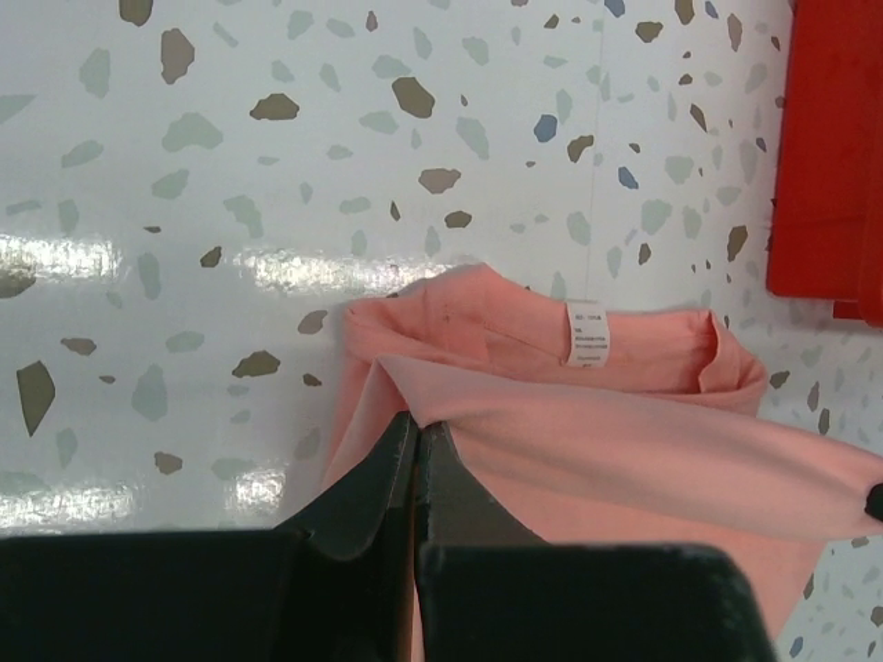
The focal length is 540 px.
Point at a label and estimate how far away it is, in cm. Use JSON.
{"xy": [589, 330], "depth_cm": 28.3}
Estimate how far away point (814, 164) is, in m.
0.311
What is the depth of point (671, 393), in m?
0.310
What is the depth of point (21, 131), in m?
0.189
